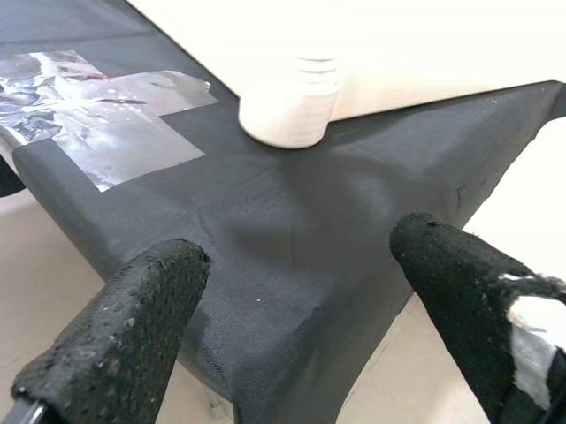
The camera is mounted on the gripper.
What's the range from the camera to the spot at x=455, y=149, in millimeters? 270 mm
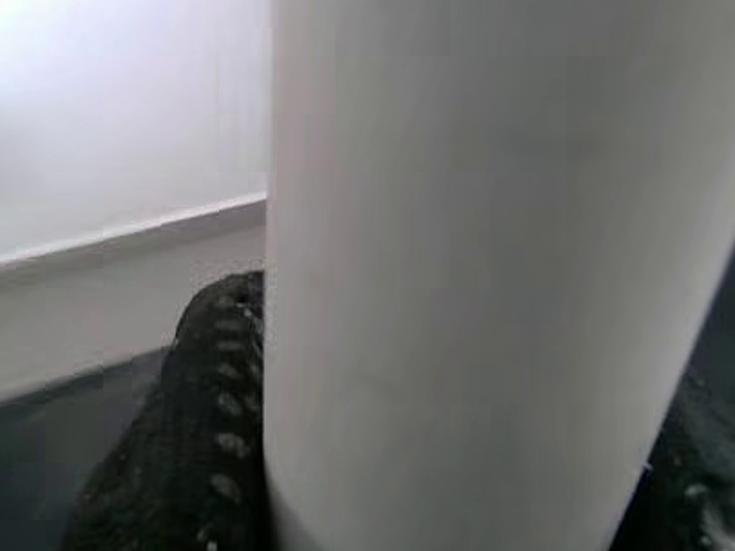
What's the range from the camera to the spot at x=352, y=415, in millimeters? 54 mm
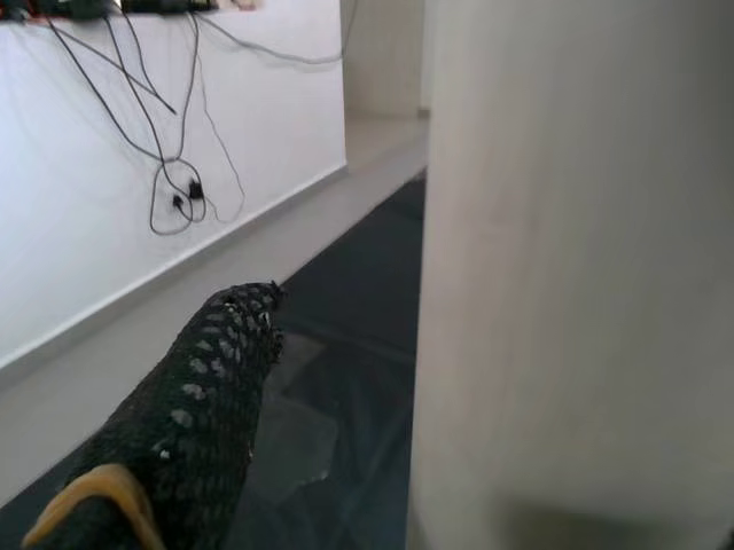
What's the range from the camera to the spot at x=76, y=114, in millimeters? 1038 mm
